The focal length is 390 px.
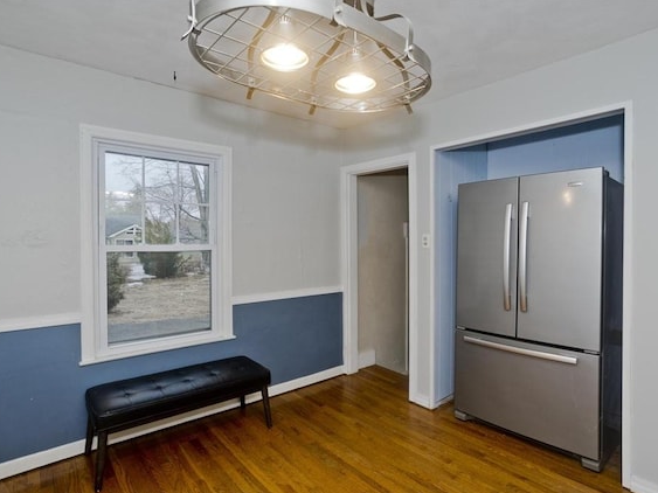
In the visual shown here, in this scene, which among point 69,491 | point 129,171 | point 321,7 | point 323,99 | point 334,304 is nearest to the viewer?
point 321,7

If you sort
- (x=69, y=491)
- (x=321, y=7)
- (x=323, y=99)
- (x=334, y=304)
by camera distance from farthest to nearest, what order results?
(x=334, y=304)
(x=69, y=491)
(x=323, y=99)
(x=321, y=7)

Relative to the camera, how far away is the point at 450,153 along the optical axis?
3158 millimetres

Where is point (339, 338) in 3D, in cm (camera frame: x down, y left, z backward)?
(91, -10, -386)

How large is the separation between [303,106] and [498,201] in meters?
1.67

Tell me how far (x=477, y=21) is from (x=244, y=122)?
186cm

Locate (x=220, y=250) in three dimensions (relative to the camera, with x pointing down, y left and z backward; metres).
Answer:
(0.03, 0.86, -3.04)

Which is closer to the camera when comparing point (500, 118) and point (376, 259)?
point (500, 118)

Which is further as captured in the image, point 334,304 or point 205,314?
point 334,304

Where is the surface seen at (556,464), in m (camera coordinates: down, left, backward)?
(1.32, -1.38, -2.39)

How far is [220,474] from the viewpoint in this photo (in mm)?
2260

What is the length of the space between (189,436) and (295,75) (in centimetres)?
245

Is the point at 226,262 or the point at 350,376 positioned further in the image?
the point at 350,376

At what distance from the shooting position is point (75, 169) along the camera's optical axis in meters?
2.37

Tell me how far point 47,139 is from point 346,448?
8.80 ft

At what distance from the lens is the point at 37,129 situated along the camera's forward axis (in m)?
2.25

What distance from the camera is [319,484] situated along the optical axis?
220 cm

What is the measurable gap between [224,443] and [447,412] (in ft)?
5.56

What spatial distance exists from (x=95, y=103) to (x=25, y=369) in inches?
65.8

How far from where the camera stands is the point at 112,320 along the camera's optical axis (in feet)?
8.61

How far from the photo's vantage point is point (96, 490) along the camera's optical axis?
6.80ft

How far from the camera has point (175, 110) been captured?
2.78m

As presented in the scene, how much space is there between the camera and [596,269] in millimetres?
2270
